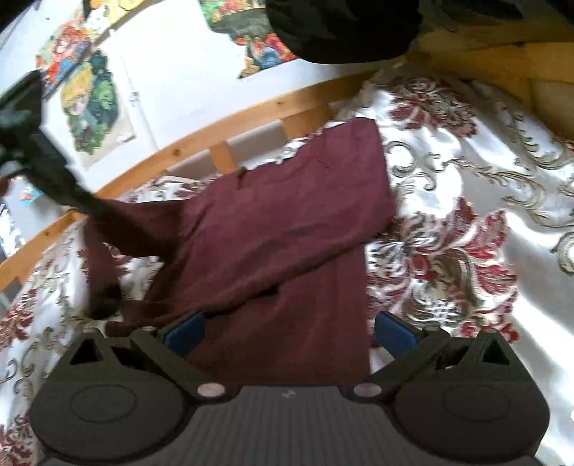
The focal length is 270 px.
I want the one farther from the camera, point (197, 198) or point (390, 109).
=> point (197, 198)
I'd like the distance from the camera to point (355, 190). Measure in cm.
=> 31.2 cm
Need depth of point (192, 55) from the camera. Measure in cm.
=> 52.1 cm
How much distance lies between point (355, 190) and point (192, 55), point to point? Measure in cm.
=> 58.4 cm
